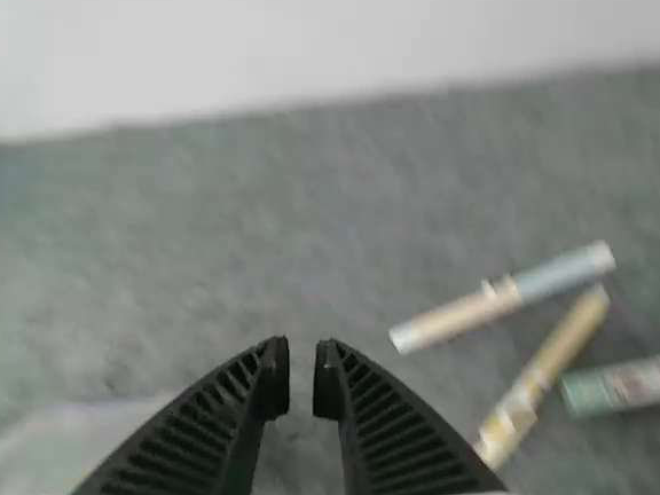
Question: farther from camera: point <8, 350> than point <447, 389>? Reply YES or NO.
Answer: YES

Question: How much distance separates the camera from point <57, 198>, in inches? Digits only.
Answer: 18.3

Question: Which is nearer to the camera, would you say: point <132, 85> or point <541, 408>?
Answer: point <541, 408>

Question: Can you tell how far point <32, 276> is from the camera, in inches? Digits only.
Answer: 16.4

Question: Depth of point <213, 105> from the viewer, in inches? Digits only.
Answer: 19.1

